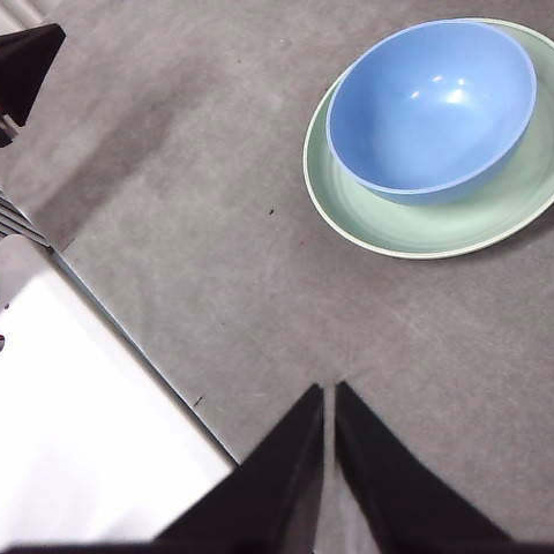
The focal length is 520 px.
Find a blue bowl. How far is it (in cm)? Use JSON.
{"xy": [431, 110], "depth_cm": 39.4}
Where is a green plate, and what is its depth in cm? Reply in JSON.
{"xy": [464, 225], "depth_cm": 35.7}
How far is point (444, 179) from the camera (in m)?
0.375
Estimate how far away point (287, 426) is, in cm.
9.9
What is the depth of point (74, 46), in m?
0.623
